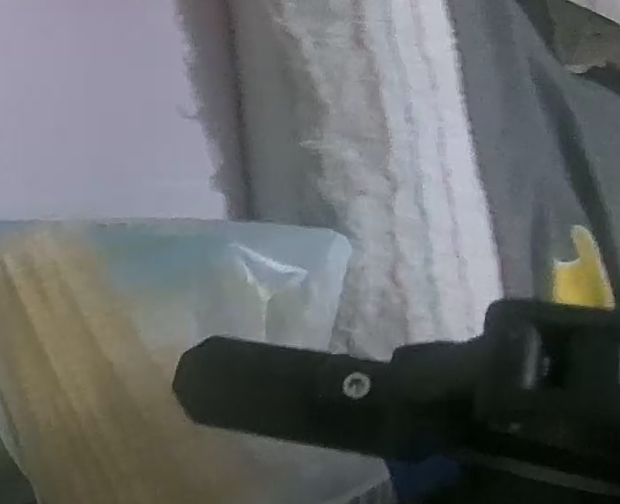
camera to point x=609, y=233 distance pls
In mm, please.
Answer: About 341 mm.
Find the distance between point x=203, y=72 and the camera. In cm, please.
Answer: About 23.3 cm.
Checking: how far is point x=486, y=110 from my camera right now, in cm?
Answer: About 25.3 cm.
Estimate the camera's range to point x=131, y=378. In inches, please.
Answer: About 5.3 in.
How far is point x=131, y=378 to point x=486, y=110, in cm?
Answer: About 17.7 cm.
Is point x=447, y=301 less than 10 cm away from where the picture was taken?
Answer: No.
